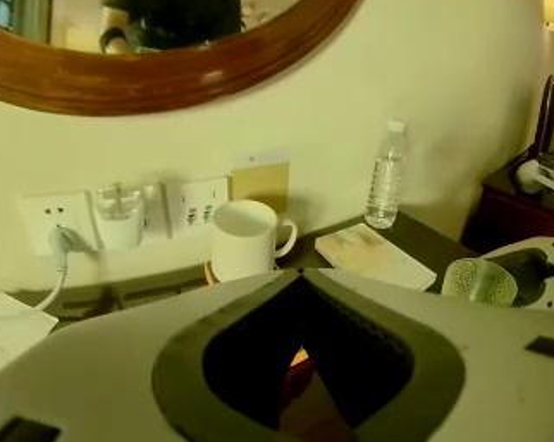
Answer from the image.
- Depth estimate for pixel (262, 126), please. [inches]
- 14.3 in.
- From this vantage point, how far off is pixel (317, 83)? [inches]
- 14.6 in.
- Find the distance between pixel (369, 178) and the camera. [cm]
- 53.2 cm.
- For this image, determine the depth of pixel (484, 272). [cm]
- 25.5 cm.
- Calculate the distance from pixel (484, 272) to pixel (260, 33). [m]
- 0.400 m.
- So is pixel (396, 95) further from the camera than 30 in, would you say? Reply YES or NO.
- NO.
